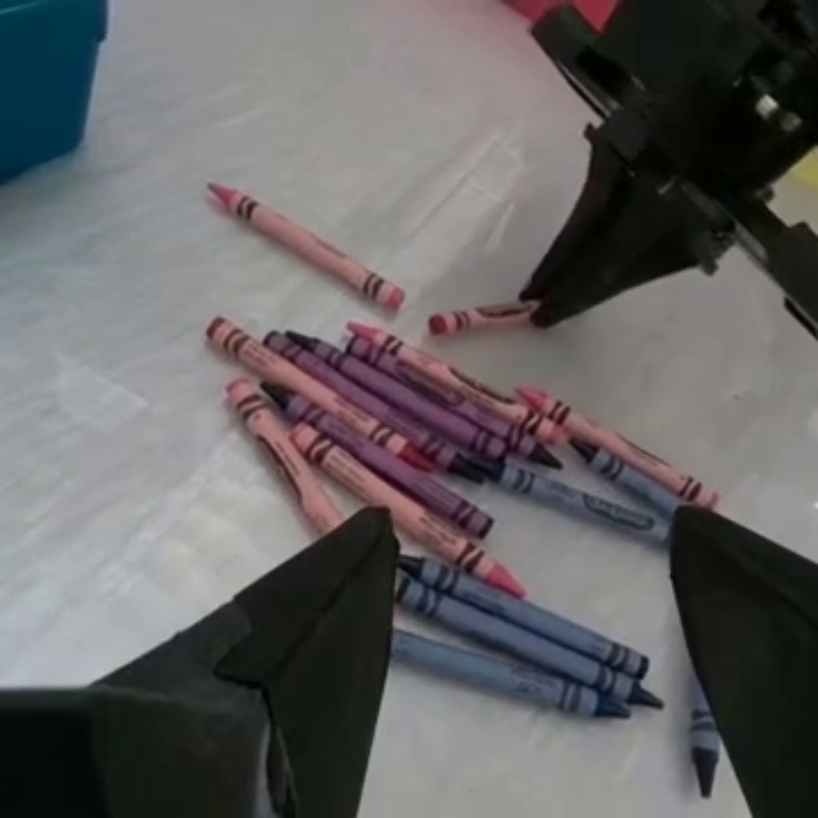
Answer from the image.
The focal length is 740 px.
<question>For the pink-red crayon near (289,235), the stationary target, which direction must the blue crayon near (471,669) be moved horizontally in the image?
a. left b. right</question>
<answer>a.</answer>
<question>Depth relative to the camera, the pink crayon near (496,316) vs the blue crayon near (471,669): closer or farther?
a. farther b. closer</question>
<answer>a.</answer>
<question>Horizontally in the image, is the pink crayon near (496,316) on the left or the right of the pink-red crayon near (289,235)?
a. right b. left</question>
<answer>a.</answer>
<question>Considering only up and down in the image, which one takes the gripper toward the blue crayon near (471,669)?
a. down b. up</question>
<answer>a.</answer>
<question>up or down in the image to move the gripper away from the pink-red crayon near (289,235)?
a. up b. down</question>
<answer>b.</answer>
<question>When the blue crayon near (471,669) is moved to the pink crayon near (496,316), is the motion up or down in the image?
a. up b. down</question>
<answer>a.</answer>
